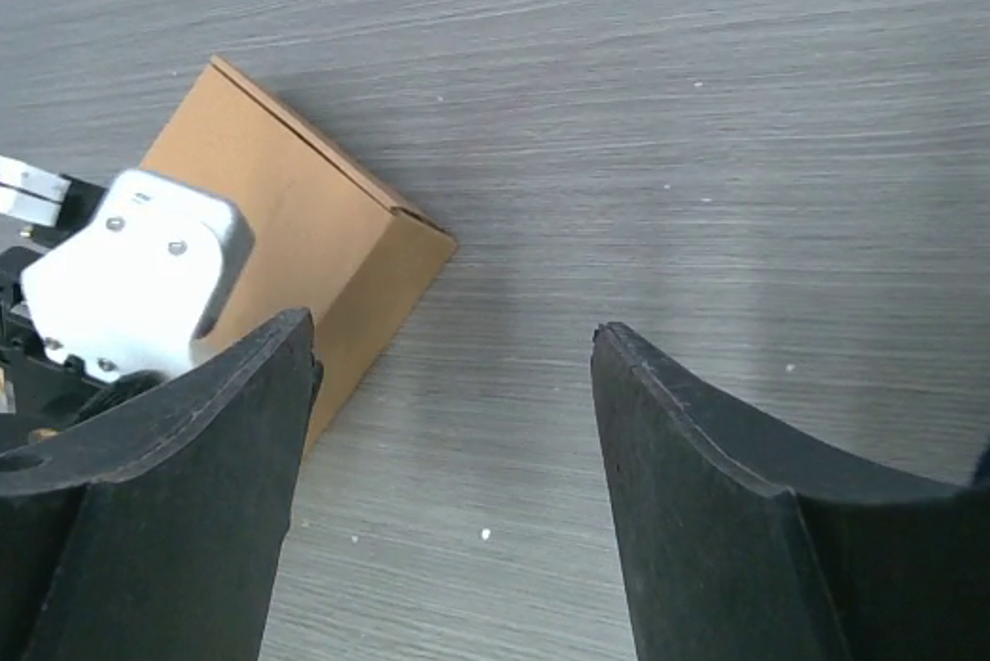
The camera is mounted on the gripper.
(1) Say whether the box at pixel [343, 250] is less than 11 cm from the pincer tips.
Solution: No.
